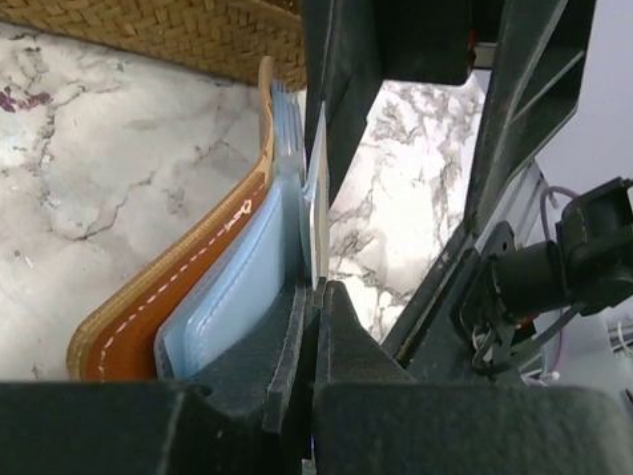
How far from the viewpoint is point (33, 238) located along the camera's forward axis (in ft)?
0.662

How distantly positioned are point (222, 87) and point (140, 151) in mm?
79

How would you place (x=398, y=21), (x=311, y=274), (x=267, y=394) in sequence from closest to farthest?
(x=267, y=394), (x=311, y=274), (x=398, y=21)

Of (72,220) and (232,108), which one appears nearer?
(72,220)

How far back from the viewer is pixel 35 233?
0.666 ft

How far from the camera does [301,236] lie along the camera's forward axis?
12.8 centimetres

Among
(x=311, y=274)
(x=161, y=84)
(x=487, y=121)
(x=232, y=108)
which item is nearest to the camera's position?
(x=311, y=274)

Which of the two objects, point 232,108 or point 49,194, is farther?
point 232,108

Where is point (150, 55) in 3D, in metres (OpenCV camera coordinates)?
(-0.084, -0.092, 0.265)

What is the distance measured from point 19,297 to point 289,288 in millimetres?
116

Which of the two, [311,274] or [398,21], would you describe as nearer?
[311,274]

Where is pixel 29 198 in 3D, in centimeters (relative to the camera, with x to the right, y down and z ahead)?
(-11.1, -1.5, 20.5)

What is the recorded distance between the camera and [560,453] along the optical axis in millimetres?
30

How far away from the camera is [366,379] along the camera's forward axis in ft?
0.258

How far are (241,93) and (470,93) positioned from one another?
1.362 ft

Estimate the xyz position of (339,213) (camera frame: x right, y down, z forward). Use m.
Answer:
(0.016, -0.016, 0.353)

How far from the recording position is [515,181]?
0.644 m

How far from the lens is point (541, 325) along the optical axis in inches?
20.31

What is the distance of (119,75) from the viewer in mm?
255

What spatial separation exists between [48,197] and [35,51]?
6.8cm

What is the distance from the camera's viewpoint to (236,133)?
0.995 ft

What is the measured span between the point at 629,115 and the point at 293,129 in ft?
2.126

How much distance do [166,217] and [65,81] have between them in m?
0.074
